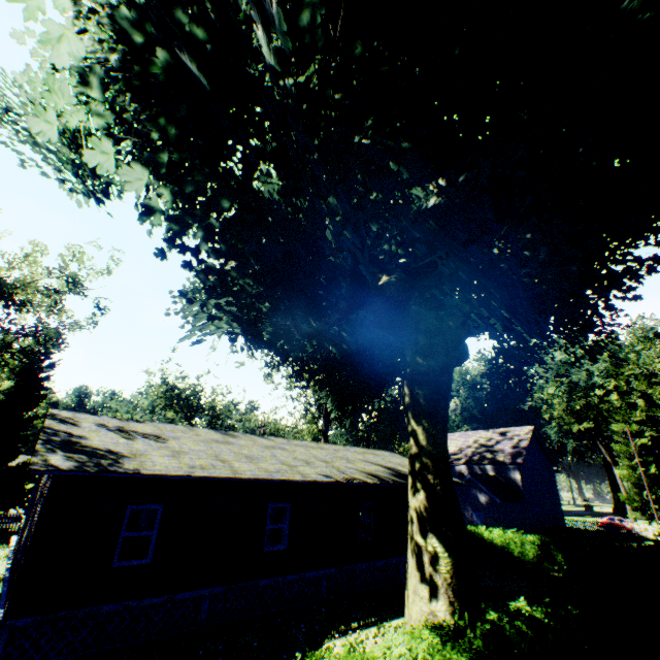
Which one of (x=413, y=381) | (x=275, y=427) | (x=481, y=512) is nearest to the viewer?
(x=413, y=381)

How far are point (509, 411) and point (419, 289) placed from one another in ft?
247

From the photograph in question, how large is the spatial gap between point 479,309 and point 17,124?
509 inches

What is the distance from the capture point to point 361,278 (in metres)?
7.57

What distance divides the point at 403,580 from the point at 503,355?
13250mm

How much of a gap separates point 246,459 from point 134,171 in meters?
11.3

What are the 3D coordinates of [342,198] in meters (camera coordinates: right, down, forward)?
(0.15, -1.55, 3.88)

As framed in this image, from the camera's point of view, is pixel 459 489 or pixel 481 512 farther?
pixel 459 489

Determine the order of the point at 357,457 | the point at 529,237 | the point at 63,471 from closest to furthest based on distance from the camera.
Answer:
the point at 529,237, the point at 63,471, the point at 357,457

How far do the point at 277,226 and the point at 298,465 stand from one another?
39.1 feet

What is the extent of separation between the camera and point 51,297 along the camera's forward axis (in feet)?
77.0

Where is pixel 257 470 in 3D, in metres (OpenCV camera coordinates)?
(-2.76, 5.34, 12.52)

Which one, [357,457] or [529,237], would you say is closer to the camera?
[529,237]

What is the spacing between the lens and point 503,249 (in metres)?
6.36

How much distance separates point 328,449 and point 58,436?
13582mm

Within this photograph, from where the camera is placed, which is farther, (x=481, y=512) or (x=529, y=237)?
(x=481, y=512)

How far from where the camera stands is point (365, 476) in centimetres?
1584

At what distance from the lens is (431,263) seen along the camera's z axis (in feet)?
29.1

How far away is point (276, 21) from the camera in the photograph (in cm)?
251

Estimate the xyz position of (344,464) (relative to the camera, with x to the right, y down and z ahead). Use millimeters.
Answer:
(785, 7067, 17328)

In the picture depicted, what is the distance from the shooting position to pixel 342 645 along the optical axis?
5.68 meters

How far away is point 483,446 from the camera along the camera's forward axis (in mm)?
40656

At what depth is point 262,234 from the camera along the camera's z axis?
5844mm
